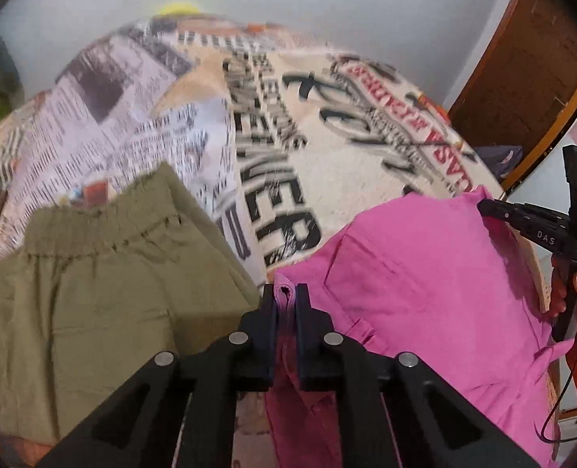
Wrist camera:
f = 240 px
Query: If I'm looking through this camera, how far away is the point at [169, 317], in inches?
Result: ~6 in
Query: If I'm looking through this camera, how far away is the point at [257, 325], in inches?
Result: ~3 in
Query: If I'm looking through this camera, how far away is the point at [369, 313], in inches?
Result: ~4 in
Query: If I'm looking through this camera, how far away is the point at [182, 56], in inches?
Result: ~9 in
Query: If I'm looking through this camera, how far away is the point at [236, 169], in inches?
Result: ~8 in
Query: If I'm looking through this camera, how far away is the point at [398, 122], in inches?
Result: ~11 in
